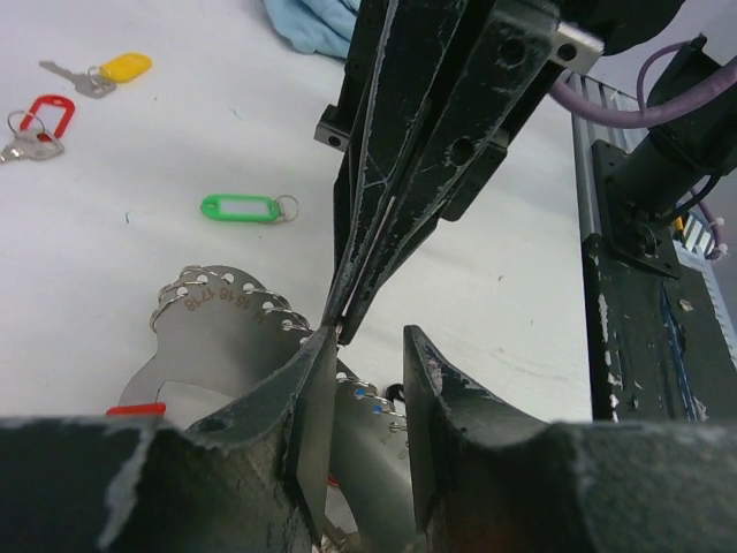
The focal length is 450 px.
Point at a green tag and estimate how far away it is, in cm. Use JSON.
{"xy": [219, 206], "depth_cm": 28.2}
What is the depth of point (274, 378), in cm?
9.8
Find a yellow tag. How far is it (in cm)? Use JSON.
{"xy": [121, 69], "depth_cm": 33.6}
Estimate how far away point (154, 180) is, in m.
0.285
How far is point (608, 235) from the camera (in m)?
0.393
